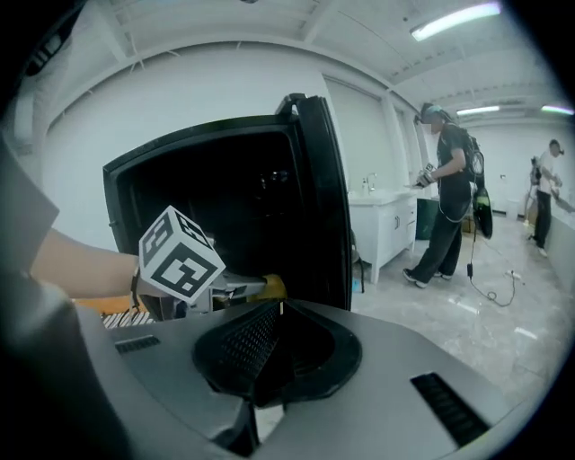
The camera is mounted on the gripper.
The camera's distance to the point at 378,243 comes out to 104 cm.
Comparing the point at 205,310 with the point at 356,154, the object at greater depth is the point at 356,154.
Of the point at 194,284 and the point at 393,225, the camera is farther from the point at 393,225.
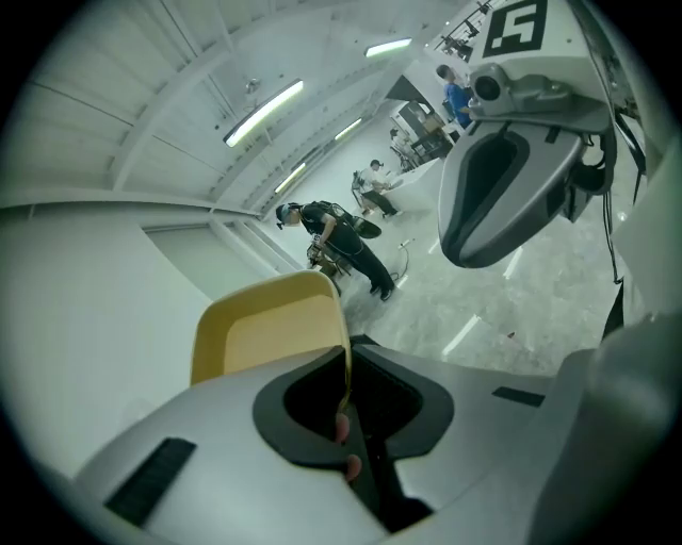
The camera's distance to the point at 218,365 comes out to 14 cm.
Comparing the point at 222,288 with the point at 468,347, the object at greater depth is the point at 222,288.
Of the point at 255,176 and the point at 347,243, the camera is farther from the point at 255,176.
